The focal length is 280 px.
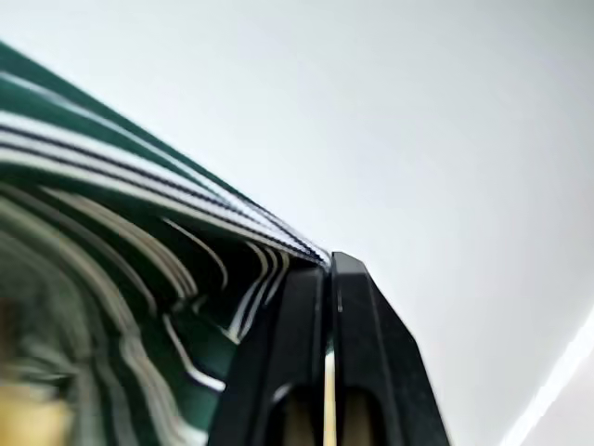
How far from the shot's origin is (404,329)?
66 mm

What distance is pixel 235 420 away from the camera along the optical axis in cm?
5.6

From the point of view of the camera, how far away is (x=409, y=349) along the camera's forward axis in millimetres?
64

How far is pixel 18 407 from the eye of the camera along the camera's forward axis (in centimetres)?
20.4

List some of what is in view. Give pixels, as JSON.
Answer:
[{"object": "T-shirt", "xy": [112, 242]}]

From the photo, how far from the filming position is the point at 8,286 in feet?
0.667
